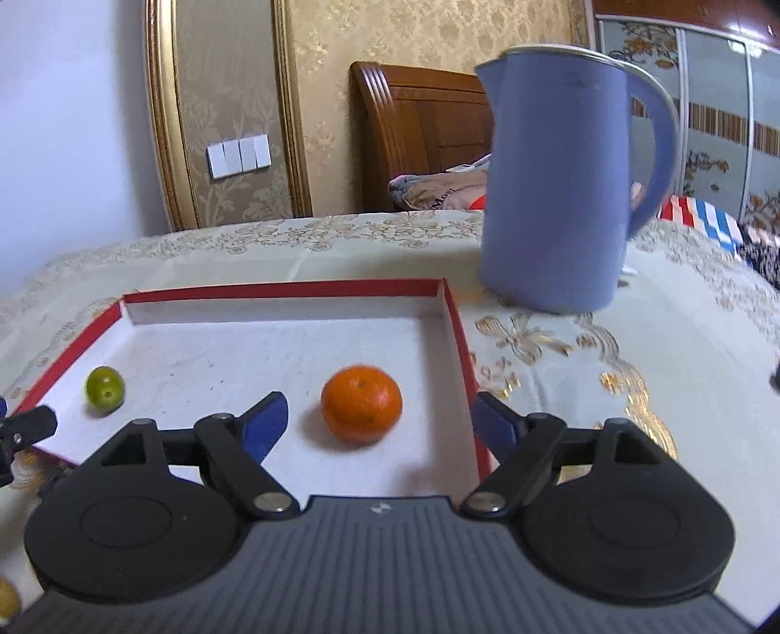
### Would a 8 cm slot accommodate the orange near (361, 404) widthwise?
Yes.

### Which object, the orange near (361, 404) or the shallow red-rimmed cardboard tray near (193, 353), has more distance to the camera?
The shallow red-rimmed cardboard tray.

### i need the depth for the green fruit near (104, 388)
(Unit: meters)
About 0.203 m.

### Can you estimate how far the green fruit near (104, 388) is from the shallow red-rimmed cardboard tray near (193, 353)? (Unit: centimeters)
About 8.7 cm.

